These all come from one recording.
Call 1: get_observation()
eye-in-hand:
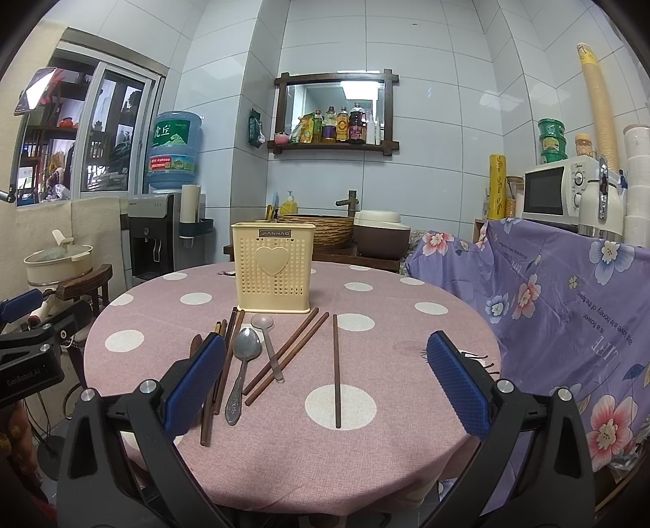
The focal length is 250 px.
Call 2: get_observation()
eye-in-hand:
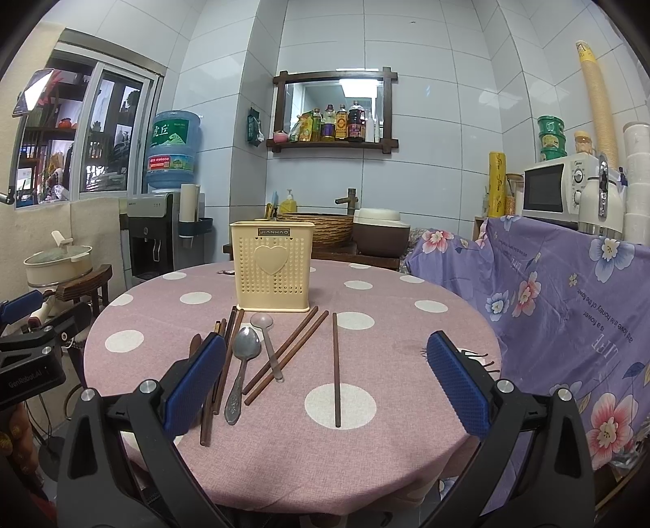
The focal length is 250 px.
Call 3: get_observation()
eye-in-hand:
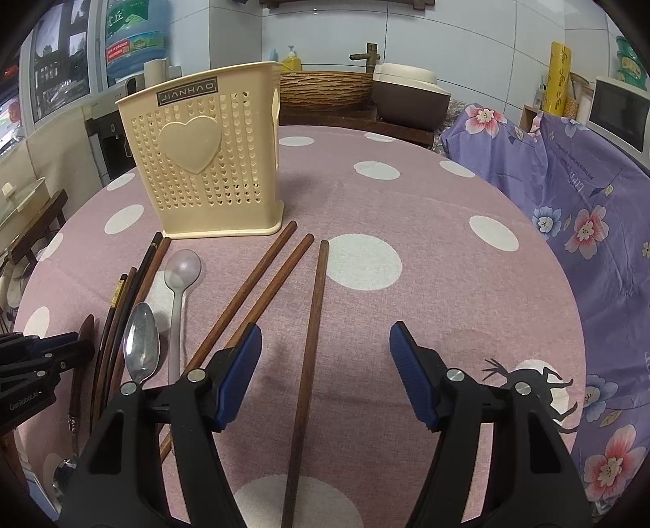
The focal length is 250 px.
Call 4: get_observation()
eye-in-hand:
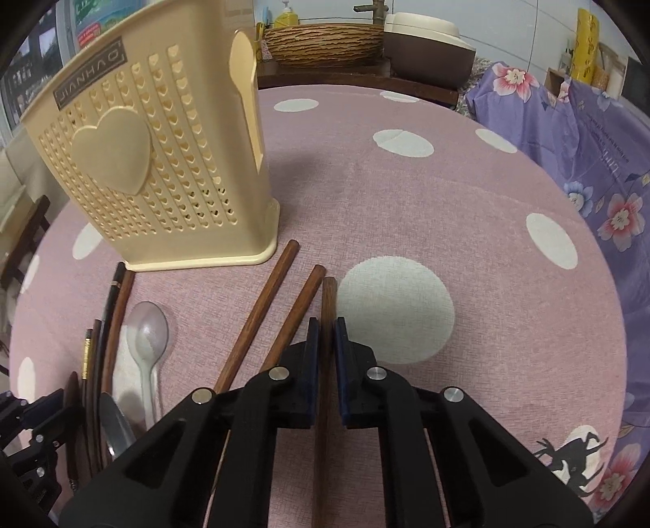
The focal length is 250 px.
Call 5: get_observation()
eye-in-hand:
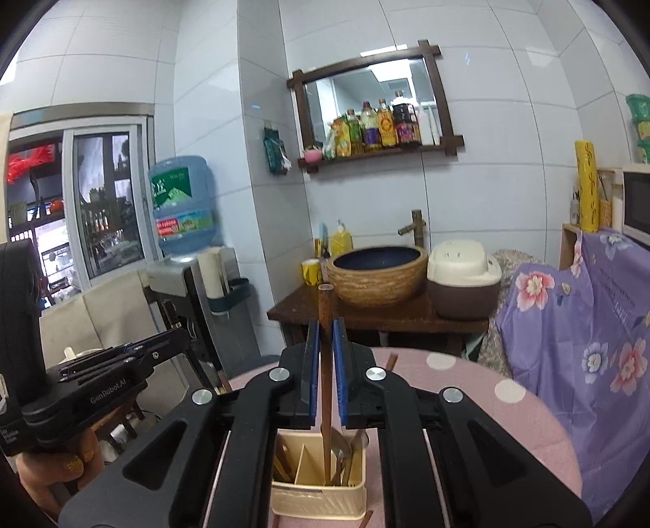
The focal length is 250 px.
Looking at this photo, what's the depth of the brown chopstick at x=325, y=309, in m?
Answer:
0.120
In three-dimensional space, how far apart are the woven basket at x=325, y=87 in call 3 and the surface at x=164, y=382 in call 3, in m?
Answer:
0.801
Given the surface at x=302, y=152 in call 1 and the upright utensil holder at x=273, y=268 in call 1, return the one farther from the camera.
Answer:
surface at x=302, y=152 in call 1
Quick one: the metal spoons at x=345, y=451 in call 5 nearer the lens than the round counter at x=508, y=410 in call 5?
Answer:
yes
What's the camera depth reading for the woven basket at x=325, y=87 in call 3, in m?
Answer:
0.631
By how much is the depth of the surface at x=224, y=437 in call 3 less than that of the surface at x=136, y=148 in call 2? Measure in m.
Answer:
0.838
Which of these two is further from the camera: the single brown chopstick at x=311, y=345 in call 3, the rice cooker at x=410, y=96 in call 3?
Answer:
rice cooker
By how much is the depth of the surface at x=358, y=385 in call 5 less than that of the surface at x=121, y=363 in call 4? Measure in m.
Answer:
0.040
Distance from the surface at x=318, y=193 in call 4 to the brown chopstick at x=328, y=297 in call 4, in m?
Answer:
0.095
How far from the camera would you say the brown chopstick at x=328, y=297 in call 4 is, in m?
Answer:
0.139
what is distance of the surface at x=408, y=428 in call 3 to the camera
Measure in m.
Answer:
0.113
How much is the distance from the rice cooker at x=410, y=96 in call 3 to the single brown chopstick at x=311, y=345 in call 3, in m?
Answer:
0.663
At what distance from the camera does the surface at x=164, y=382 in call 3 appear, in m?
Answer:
0.124
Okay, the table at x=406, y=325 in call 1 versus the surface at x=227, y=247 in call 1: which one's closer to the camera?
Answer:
table at x=406, y=325 in call 1
